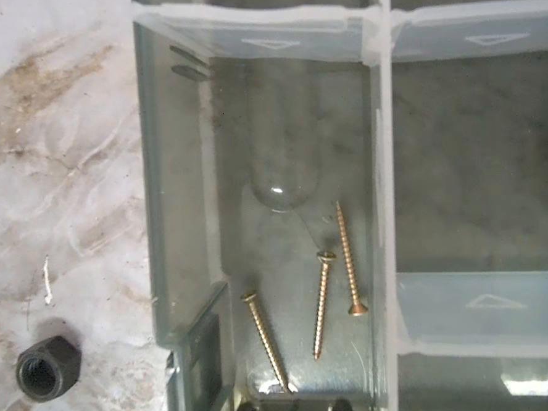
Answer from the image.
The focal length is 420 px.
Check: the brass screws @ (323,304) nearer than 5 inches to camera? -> no
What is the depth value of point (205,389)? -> 5.6 inches
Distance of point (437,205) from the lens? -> 5.8 inches
